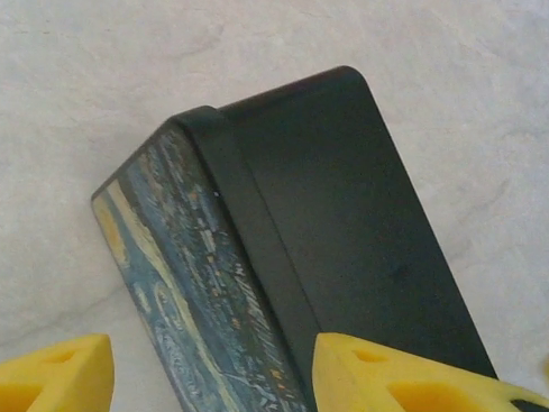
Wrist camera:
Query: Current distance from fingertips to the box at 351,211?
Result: 0.092 m.
